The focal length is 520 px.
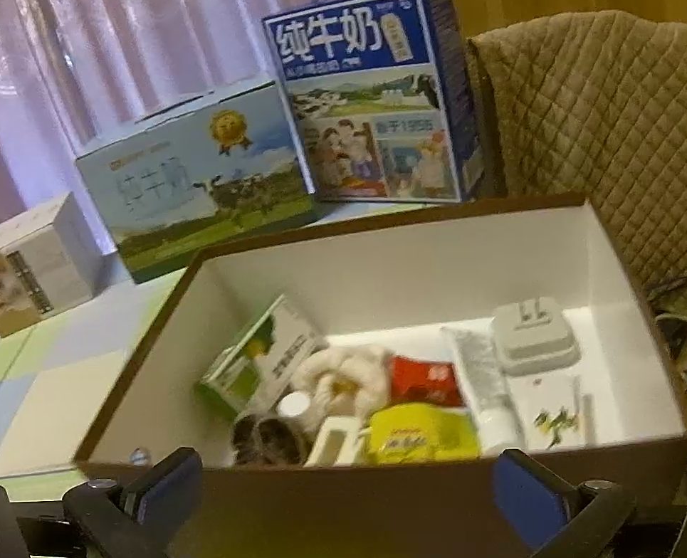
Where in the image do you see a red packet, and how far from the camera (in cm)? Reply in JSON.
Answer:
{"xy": [424, 381], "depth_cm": 39.8}

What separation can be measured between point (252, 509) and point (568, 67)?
69.6 centimetres

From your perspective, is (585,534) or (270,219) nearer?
(585,534)

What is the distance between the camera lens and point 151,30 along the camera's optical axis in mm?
1403

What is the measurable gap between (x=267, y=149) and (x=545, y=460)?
1.782 ft

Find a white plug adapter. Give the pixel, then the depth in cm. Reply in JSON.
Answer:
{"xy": [532, 335], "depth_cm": 40.1}

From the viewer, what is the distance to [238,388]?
420 mm

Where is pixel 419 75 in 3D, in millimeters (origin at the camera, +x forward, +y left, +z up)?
(587, -87, 238)

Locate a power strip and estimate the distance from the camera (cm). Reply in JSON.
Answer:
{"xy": [678, 332], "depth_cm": 78.2}

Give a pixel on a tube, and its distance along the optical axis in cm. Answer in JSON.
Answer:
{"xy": [483, 376], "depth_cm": 39.4}

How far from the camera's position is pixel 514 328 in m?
0.412

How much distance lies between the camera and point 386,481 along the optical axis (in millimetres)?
233

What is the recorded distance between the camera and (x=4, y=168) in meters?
1.546

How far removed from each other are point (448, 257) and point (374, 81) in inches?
11.25

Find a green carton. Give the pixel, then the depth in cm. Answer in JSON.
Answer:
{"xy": [258, 356], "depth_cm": 44.2}

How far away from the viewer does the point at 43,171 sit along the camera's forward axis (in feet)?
5.175

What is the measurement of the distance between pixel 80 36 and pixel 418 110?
4.188 feet

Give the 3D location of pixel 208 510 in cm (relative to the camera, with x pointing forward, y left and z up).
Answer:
(27.8, 7.8, -13.1)

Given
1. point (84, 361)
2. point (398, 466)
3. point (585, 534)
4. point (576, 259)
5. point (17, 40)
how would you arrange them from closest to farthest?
point (585, 534) → point (398, 466) → point (576, 259) → point (84, 361) → point (17, 40)

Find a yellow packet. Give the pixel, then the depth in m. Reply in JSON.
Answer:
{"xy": [414, 435], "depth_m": 0.359}

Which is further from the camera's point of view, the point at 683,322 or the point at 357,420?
the point at 683,322

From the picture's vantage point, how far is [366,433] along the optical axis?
1.217ft

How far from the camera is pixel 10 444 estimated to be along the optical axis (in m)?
0.498
